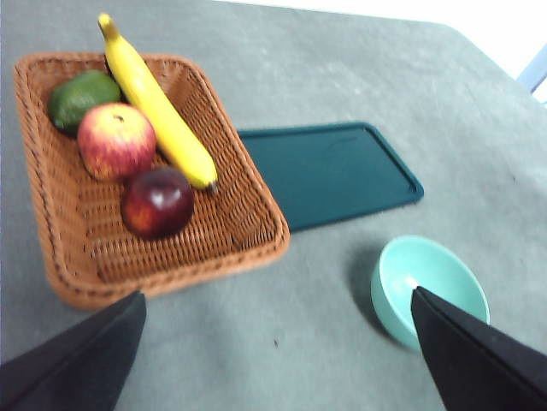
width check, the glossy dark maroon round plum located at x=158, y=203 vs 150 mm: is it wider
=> no
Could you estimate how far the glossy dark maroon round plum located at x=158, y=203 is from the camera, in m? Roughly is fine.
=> 0.33 m
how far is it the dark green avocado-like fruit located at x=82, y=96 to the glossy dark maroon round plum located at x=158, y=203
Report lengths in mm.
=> 149 mm
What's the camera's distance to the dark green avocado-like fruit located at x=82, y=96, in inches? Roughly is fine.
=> 15 in
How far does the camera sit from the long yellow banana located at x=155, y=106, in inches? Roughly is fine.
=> 16 in
